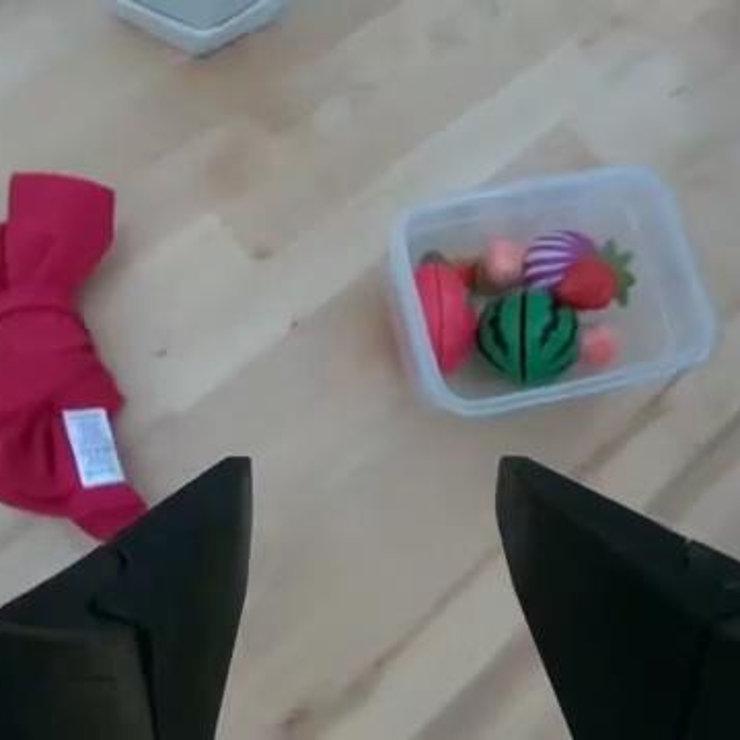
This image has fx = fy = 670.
Is the red cloth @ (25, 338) inside 20 centimeters of the manipulator's finger tips? True or false?
false

Left or right of the claw is the purple ball @ (553, 260)?
right

side-to-side offset of the green striped ball @ (529, 336) from fingertips
right: 10.9 centimeters

